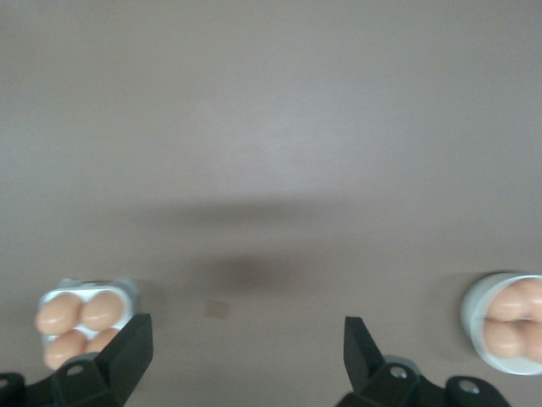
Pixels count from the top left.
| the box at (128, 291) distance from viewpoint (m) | 0.391 |
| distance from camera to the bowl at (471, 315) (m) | 0.388 |
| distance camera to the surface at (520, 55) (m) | 0.384 |
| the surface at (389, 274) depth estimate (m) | 0.409 |
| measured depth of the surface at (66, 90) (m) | 0.387 |
